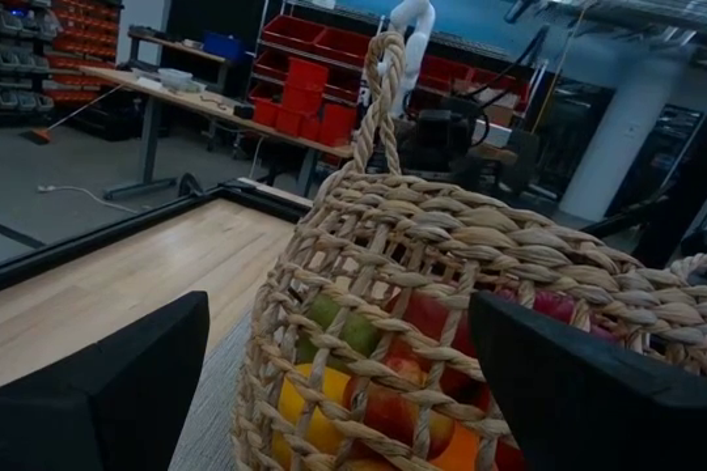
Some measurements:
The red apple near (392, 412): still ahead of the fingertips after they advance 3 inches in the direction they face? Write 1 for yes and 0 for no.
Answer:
0
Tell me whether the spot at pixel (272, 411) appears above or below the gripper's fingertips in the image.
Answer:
below
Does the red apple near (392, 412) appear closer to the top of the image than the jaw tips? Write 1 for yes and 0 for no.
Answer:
0
